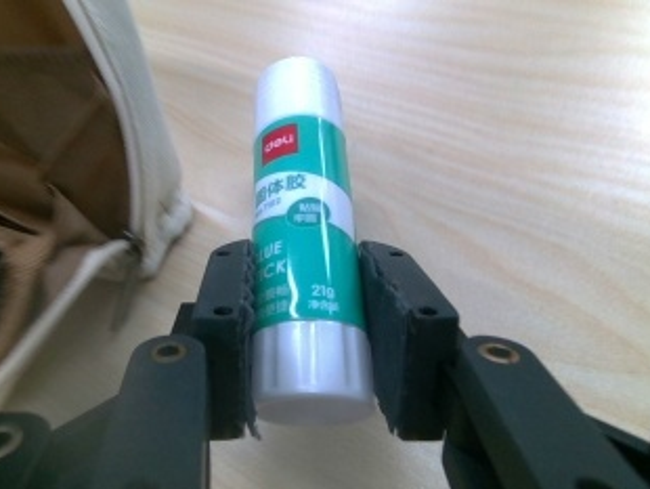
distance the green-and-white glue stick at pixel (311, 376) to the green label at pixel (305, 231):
31 mm
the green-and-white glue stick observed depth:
82 mm
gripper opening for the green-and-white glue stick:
22 mm
